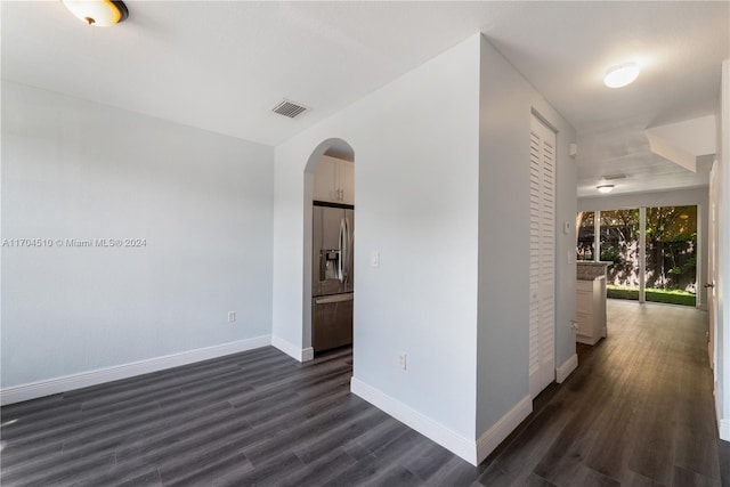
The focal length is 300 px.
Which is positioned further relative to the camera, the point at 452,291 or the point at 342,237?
the point at 342,237

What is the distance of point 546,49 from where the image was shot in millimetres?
2002

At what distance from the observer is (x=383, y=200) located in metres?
2.51

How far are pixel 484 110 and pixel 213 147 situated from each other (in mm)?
3049

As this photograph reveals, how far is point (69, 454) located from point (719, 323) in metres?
4.80

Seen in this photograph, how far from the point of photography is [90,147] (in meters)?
2.85

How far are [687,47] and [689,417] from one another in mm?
2706

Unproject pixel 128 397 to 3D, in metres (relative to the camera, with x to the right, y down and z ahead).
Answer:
(-2.09, 1.36, 2.66)

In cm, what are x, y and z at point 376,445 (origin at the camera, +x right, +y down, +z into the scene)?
(8, 136, 204)

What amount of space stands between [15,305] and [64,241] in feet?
2.01

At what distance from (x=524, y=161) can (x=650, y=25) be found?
967 millimetres

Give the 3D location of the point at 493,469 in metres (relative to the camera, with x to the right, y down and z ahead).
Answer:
(0.77, 1.36, 1.82)

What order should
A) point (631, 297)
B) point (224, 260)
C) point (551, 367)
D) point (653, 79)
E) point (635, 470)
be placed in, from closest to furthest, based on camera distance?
1. point (635, 470)
2. point (653, 79)
3. point (551, 367)
4. point (224, 260)
5. point (631, 297)

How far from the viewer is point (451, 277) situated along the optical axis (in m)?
2.00

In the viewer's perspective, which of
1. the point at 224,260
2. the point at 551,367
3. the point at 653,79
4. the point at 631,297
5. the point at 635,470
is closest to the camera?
the point at 635,470

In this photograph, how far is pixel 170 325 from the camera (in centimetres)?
328

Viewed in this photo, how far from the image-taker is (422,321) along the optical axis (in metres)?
2.19

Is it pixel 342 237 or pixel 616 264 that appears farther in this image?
pixel 616 264

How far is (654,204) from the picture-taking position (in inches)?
287

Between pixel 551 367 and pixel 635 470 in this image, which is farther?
pixel 551 367

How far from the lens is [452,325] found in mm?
1995

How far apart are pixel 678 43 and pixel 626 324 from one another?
5.04 meters

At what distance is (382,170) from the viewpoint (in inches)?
99.2
